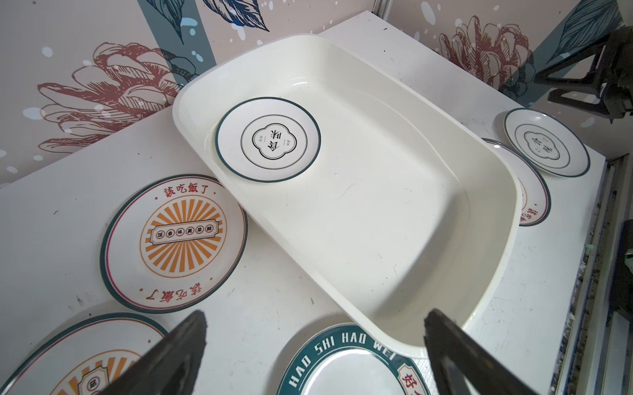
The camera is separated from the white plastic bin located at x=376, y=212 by 36 centimeters.
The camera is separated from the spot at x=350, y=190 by 38 centimeters.
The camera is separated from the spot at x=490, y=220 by 32 centimeters.
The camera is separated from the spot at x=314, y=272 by 23 centimeters.
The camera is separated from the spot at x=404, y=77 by 55 centimeters.
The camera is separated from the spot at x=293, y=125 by 41 centimeters.
